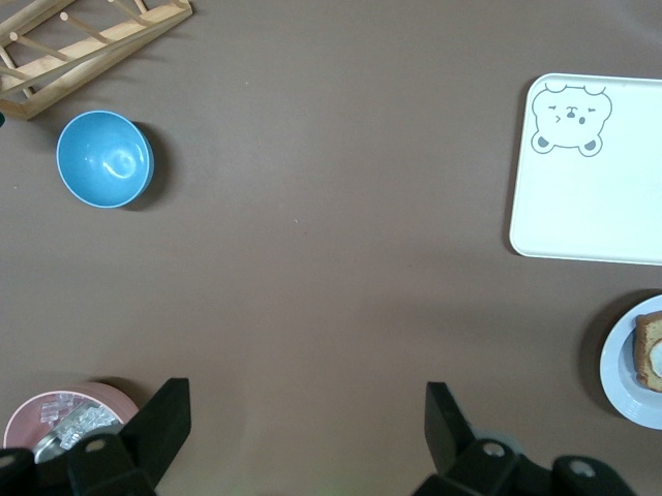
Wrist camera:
what depth is the pink bowl near column 61, row 412 at
(in inches) Round it. Number only.
25
Give the depth of point column 431, row 231 relative to the camera. (in inches) Round it. Number only.
24
Please tell me the depth of point column 167, row 56 as seen from the camera. (in inches) Round it. Number only.
23
Estimate how far point column 431, row 231 lies from the pink bowl near column 61, row 412 in the physical scene. (in inches) Round it. Number only.
26
What's the camera's distance to point column 128, row 158 in inches? Round it. Number only.
24
Guess how far point column 596, row 202 is from the lens. (in inches) Round it. Number only.
24
Estimate the true distance between point column 426, row 217 and point column 207, row 67. (in inches) Round it. Number only.
16
